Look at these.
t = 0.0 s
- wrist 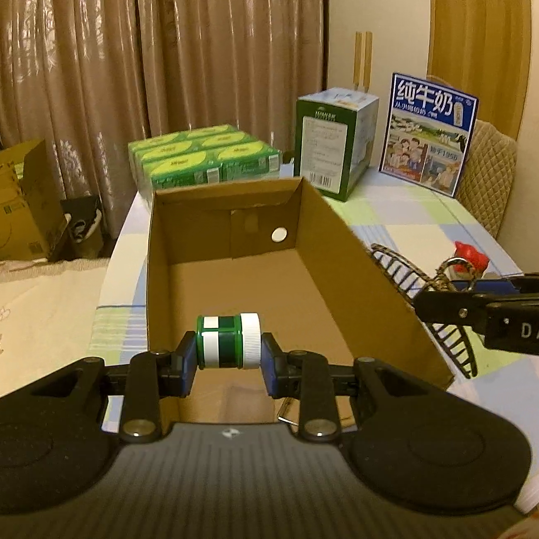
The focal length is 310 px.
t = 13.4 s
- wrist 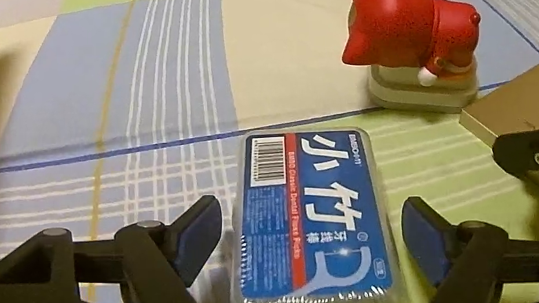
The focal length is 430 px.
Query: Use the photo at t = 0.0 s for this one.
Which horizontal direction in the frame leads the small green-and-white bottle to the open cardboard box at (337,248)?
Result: right
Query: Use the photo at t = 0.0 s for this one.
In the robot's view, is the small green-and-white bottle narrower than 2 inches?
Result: yes
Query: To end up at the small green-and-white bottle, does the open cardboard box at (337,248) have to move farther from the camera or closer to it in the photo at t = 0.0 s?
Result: closer
